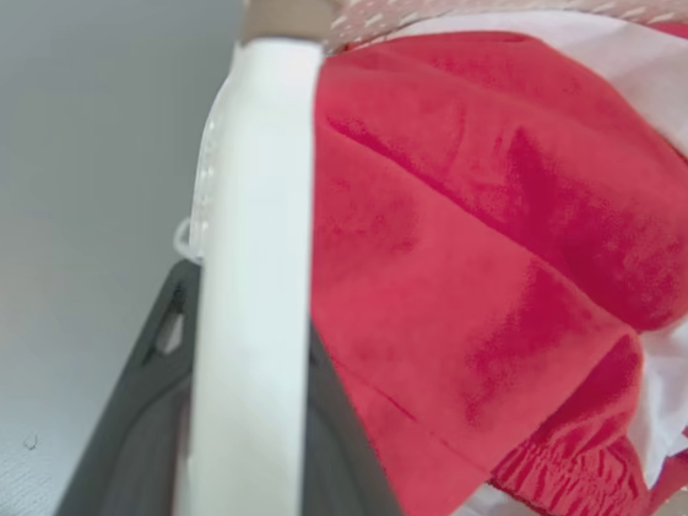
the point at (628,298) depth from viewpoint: 7.0 in
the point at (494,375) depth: 5.9 in
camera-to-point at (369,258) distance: 5.6 in
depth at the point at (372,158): 5.5 in
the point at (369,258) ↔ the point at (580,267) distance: 2.4 in
